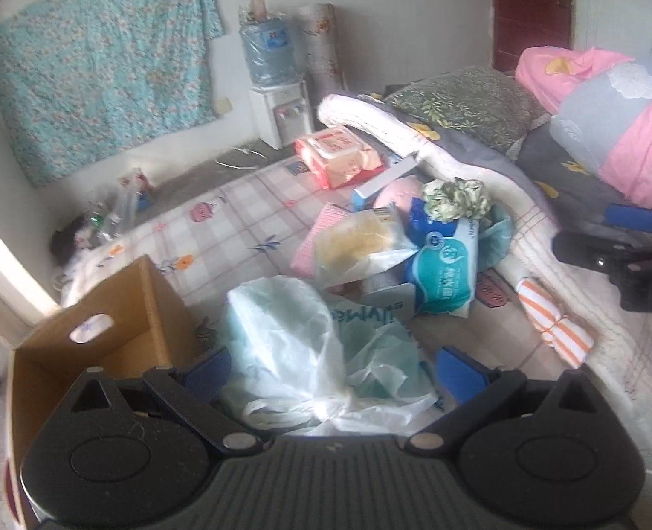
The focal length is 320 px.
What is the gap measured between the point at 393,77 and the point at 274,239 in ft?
6.662

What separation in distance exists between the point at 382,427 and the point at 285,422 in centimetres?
7.6

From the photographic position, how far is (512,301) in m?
0.351

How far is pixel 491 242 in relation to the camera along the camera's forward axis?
0.372m

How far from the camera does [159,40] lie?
1.185 meters

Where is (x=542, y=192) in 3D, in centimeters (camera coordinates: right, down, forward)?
(30.0, -10.4, 36.0)

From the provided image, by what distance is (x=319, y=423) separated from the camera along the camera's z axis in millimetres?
222

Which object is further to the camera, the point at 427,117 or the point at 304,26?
the point at 304,26

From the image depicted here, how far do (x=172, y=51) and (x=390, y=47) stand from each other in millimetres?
1399

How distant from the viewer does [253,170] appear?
1621mm

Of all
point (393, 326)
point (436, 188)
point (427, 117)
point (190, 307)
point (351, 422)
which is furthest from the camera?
point (427, 117)

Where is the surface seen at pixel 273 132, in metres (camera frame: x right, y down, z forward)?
(-0.300, -0.747, 1.671)

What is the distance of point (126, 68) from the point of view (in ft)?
3.894

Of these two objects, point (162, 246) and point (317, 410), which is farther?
point (162, 246)

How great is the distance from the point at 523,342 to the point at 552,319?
0.046m

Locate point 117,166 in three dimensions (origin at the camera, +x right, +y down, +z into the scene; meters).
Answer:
(-1.218, -0.582, 1.502)

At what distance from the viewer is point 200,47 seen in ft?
4.343

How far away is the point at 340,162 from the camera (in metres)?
0.530

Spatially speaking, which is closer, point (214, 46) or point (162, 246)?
point (162, 246)

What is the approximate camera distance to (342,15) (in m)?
1.505

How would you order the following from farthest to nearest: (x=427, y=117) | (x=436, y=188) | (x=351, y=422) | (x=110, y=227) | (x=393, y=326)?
(x=110, y=227) → (x=427, y=117) → (x=436, y=188) → (x=393, y=326) → (x=351, y=422)

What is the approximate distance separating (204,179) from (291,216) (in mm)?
1349

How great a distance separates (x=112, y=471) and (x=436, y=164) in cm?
52.1
